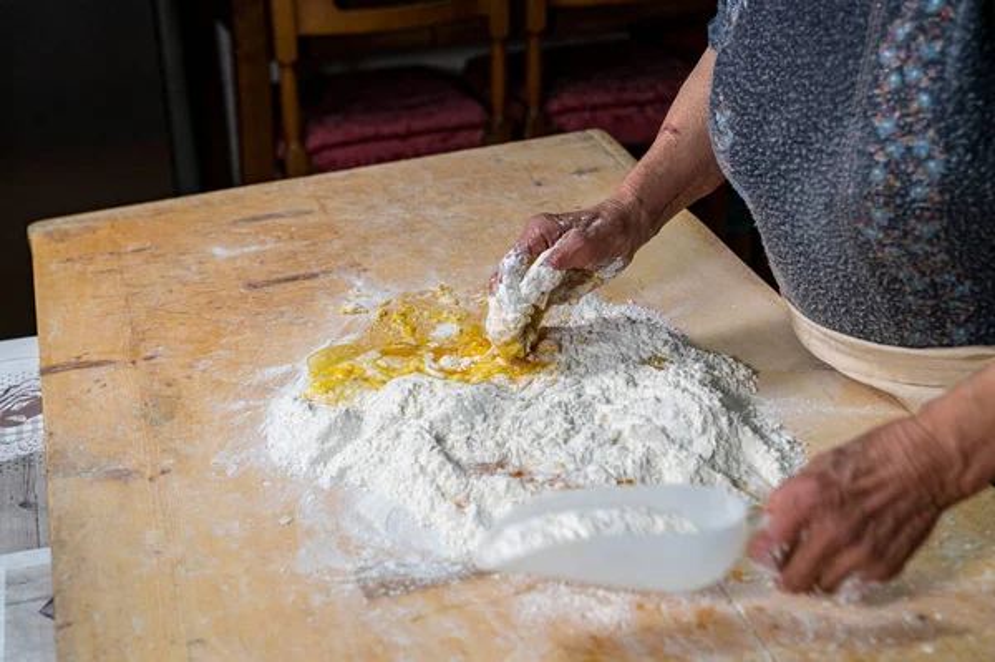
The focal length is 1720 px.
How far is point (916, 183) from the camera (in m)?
1.17
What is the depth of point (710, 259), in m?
1.55
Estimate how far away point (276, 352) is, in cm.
142.3
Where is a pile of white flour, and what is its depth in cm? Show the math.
Pixel: (544, 427)
Edges: (276, 457), (773, 422)
Size in the image = sqrt((773 - 276)**2 + (457 - 422)**2) = 498 px
Physical size ~ 37.1 cm
Depth = focal length * physical size / size in the image = 1720 * 37.1 / 498 = 128.1 cm
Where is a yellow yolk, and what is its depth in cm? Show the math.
Pixel: (415, 349)
Edges: (307, 365), (544, 347)
Size in the image = sqrt((544 - 307)**2 + (365 - 347)**2) = 238 px
Physical size ~ 19.5 cm
Depth = focal length * physical size / size in the image = 1720 * 19.5 / 238 = 140.9 cm
